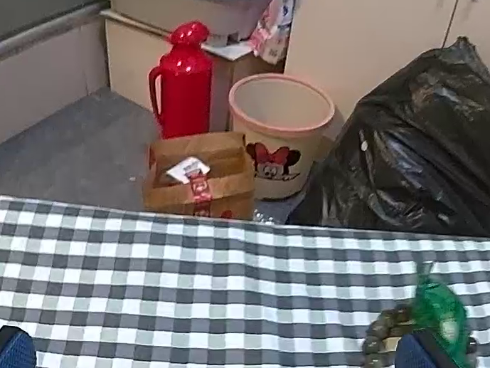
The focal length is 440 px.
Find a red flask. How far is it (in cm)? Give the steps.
Position in the image: (181, 109)
Opposite edges: (148, 80), (212, 80)
Apparent size = 212 - 148 = 64 px
True size ≈ 14.5 cm
Distance from the camera = focal length × true size / apparent size = 440 × 14.5 / 64 = 99.7 cm
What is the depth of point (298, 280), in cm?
27.2
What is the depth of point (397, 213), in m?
0.753
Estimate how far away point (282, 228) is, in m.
0.300
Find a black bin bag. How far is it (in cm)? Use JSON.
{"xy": [427, 154], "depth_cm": 72.5}
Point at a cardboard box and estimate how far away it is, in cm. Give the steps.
Position in the image: (229, 192)
Opposite edges: (148, 169), (254, 177)
Apparent size = √((254 - 148)² + (177 - 169)²) = 106 px
True size ≈ 18.2 cm
Distance from the camera = focal length × true size / apparent size = 440 × 18.2 / 106 = 75.5 cm
